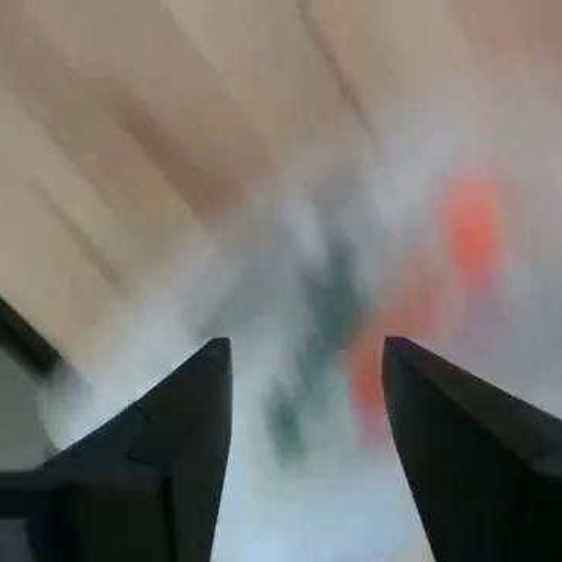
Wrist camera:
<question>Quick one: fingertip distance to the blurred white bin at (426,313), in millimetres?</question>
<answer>159 millimetres.</answer>
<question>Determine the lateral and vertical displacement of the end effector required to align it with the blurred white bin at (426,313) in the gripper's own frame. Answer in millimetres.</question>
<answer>Right 68 millimetres; down 50 millimetres.</answer>
